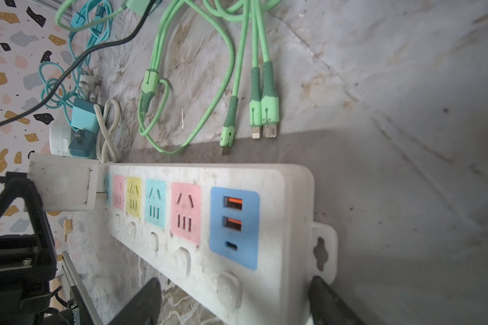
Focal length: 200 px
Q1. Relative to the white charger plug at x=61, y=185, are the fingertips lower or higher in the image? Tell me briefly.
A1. The fingertips are lower in the image.

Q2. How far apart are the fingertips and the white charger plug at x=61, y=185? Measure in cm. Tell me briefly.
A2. The gap is 21.5 cm.

